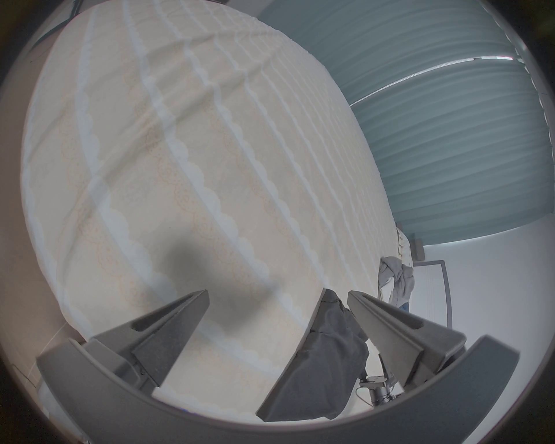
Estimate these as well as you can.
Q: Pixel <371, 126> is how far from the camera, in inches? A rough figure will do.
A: 43 in
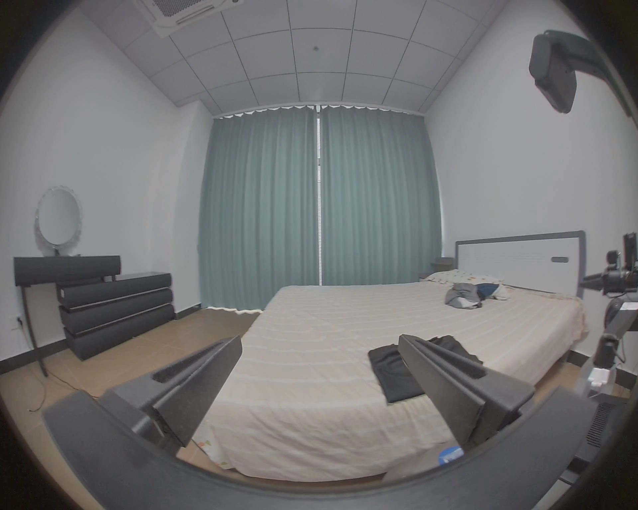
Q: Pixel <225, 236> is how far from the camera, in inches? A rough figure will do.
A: 80 in
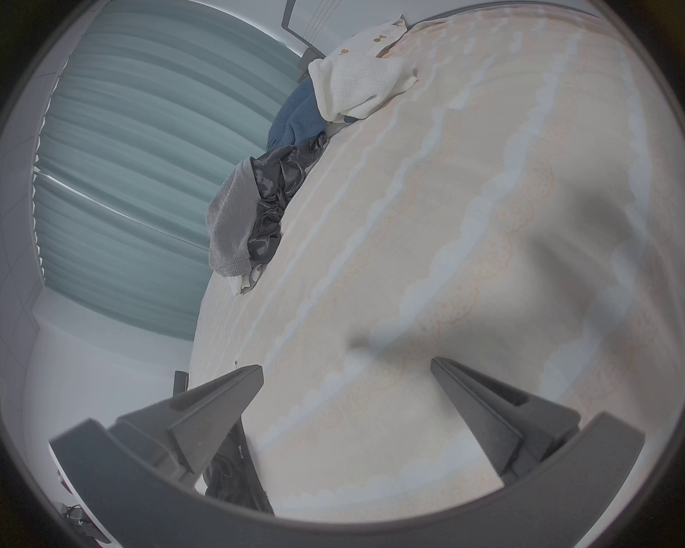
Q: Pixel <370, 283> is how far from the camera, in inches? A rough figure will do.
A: 5 in
